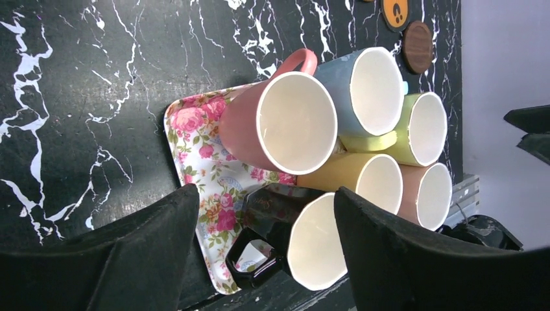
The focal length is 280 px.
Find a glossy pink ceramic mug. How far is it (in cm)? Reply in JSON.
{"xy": [277, 120], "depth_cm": 27.2}
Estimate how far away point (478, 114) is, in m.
0.620
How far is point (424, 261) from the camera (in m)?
0.067
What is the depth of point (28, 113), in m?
0.214
